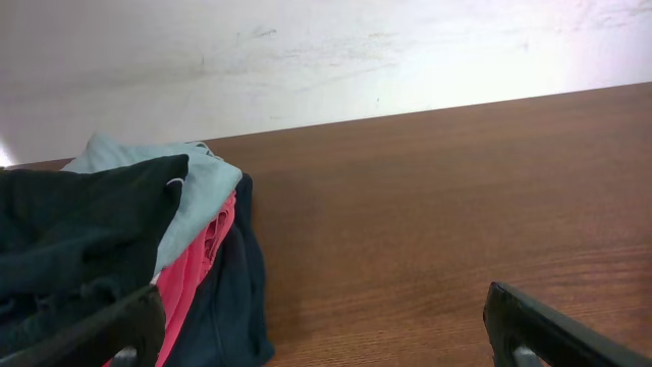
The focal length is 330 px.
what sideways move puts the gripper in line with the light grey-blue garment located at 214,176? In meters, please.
left: 0.091 m
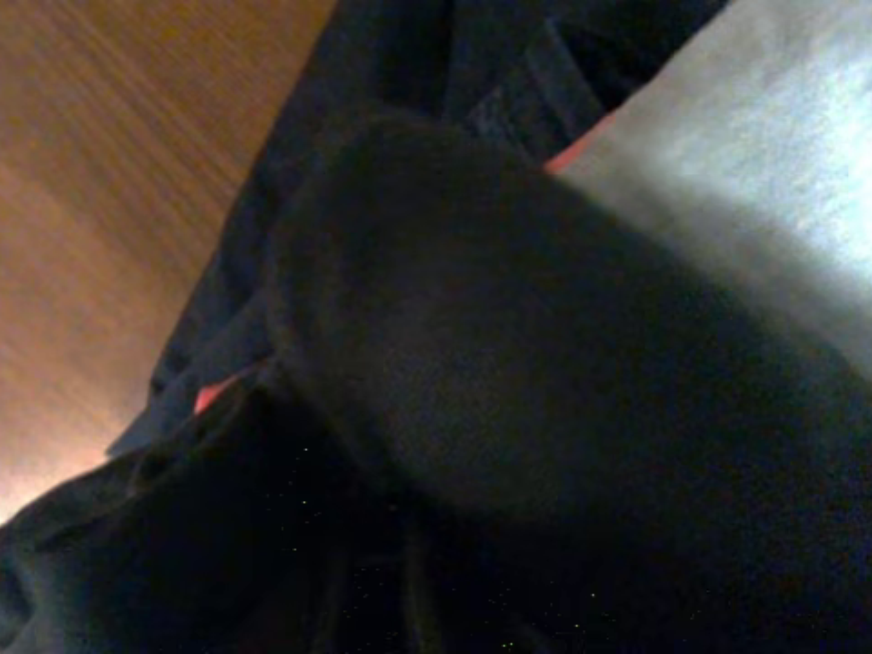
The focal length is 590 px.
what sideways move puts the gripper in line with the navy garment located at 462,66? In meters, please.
right: 0.026 m
